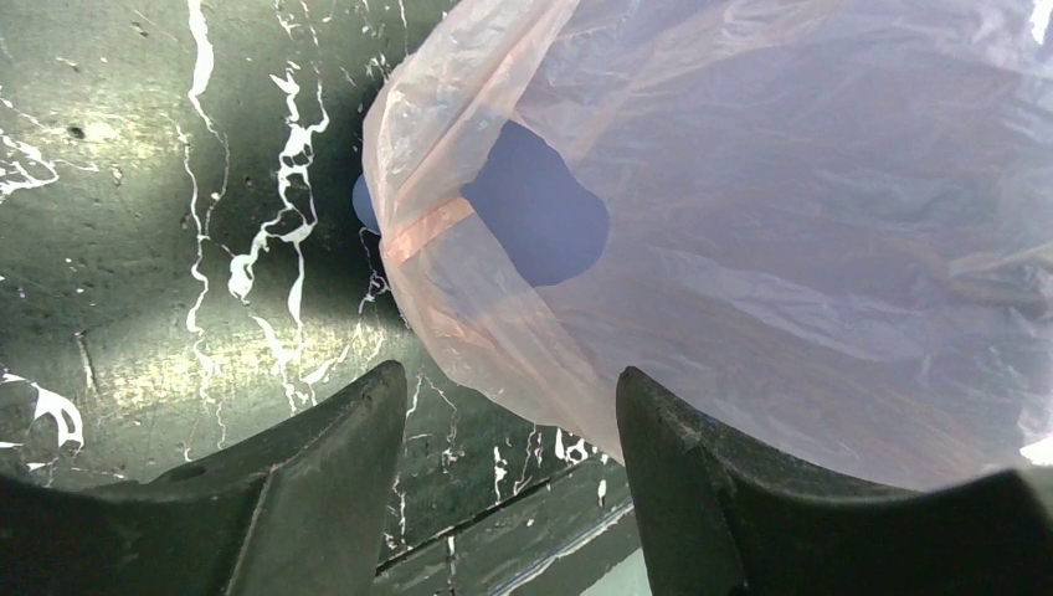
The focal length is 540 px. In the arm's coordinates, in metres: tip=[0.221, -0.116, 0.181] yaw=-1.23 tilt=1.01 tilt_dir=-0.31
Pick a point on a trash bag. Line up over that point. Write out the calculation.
Trash bag: pixel (817, 191)
Spot straight below the gripper: (447, 350)
Gap right in the image ≈ 0.018 m
Gap up in the image ≈ 0.046 m
Image right, in the arm's axes = (cos(yaw), sin(yaw)) = (cos(-1.23), sin(-1.23)) = (0.334, -0.942)
Image up, in the arm's axes = (-sin(yaw), cos(yaw)) = (0.942, 0.334)
Move = gap right * image right + gap up * image up = 0.018 * (0.334, -0.942) + 0.046 * (0.942, 0.334) = (0.049, -0.002) m
Goal = tip + move = (0.221, -0.116) + (0.049, -0.002) = (0.270, -0.118) m
Distance to move = sqrt(0.049^2 + (-0.002)^2) = 0.049 m
Lined up already (within 0.02 m)? 0.049 >= 0.02, so no
